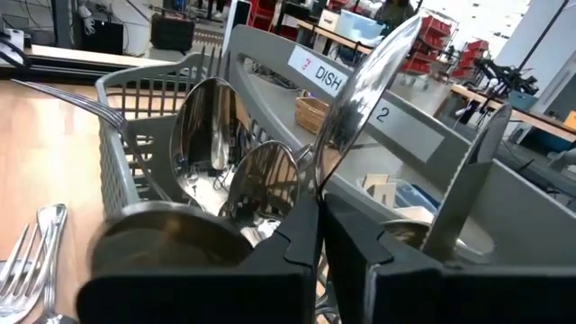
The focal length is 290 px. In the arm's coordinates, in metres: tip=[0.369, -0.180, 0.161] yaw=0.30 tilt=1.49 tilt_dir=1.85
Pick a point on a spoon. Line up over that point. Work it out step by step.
Spoon: at (364, 81)
Where the gripper would land: (315, 209)
Offset right in the picture: about 0.000 m
Offset up in the picture: about 0.007 m
Picture right, in the arm's axes = (cos(yaw), sin(yaw)) = (cos(0.30), sin(0.30)) = (0.955, 0.296)
Picture up, in the arm's axes = (-sin(yaw), cos(yaw)) = (-0.296, 0.955)
Move = offset right * picture right + offset up * picture up = 0.000 * (0.955, 0.296) + 0.007 * (-0.296, 0.955) = (-0.002, 0.007) m
Goal = tip + move = (0.369, -0.180) + (-0.002, 0.007) = (0.367, -0.173) m
Length of the move = sqrt((-0.002)^2 + 0.007^2) = 0.007 m
Already lined up (within 0.02 m)? 0.007 < 0.02, so yes
